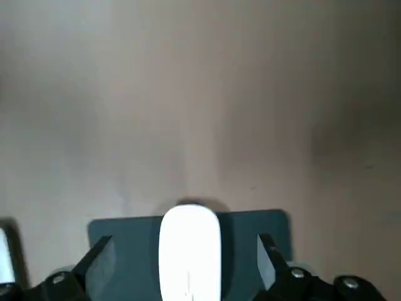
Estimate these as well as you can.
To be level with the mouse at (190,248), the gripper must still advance 6.7 cm.
